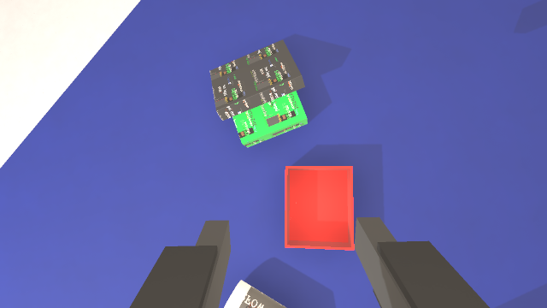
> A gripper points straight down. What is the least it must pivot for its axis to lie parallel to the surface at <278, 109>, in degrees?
90°
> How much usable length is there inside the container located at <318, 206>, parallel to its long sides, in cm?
9.1 cm
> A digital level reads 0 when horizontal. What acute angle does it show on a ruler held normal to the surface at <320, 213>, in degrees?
90°
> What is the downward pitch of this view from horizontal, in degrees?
79°
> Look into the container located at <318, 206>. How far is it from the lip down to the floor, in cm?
3.6 cm
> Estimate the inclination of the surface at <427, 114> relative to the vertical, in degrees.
90°
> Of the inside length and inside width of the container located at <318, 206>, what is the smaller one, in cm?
7.5 cm
